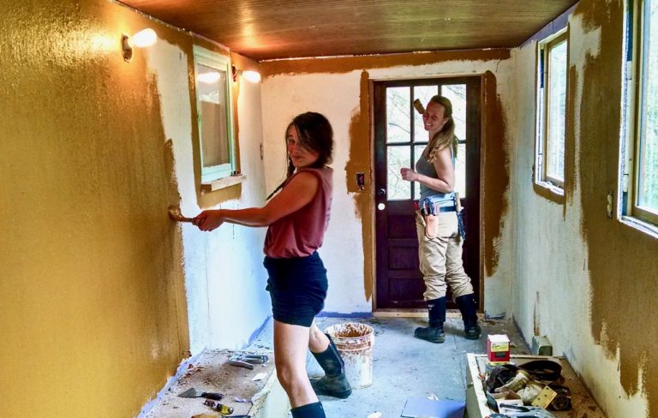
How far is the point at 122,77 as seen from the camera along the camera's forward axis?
7.17ft

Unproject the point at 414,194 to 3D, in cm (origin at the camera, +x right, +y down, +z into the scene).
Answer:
(65, -11, 423)

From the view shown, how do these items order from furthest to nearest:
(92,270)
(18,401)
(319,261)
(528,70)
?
(528,70), (319,261), (92,270), (18,401)

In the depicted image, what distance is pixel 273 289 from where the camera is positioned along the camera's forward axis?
2389 millimetres

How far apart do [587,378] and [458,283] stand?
1.43m

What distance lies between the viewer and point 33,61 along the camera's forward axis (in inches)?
65.4

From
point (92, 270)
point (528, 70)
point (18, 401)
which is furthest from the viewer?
point (528, 70)

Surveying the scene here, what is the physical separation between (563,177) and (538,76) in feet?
2.40

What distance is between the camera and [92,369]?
1.94 meters

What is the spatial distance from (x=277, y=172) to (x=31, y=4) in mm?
2733

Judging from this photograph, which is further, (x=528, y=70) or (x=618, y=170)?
(x=528, y=70)

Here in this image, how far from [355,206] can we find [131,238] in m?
2.24

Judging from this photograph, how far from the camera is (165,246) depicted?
2559 millimetres

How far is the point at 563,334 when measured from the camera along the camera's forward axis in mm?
2791

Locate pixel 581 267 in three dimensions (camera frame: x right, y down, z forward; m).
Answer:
(1.14, 0.26, 2.50)

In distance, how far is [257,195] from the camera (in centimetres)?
409

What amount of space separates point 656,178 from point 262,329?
2947 mm

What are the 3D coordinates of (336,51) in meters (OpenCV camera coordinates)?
(0.05, -1.11, 3.92)

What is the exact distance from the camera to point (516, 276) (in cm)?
402

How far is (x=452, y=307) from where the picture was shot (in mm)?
4359

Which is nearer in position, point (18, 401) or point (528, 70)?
point (18, 401)

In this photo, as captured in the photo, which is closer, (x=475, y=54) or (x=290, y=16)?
(x=290, y=16)

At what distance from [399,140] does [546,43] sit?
129cm
